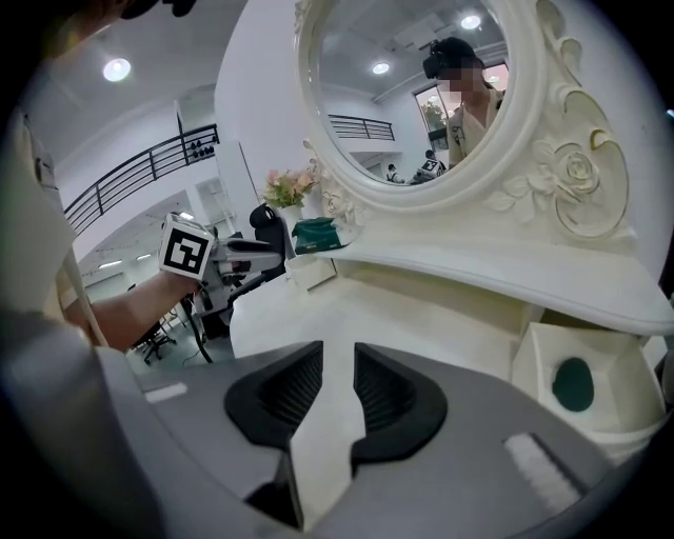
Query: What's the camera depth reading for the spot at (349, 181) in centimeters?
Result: 36.3
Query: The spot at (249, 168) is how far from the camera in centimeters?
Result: 122.4
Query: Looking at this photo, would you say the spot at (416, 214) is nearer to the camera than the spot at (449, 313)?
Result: No
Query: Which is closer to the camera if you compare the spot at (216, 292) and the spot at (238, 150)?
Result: spot at (216, 292)
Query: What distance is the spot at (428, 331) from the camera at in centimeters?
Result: 20.2
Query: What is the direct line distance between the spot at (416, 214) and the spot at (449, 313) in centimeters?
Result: 18.3
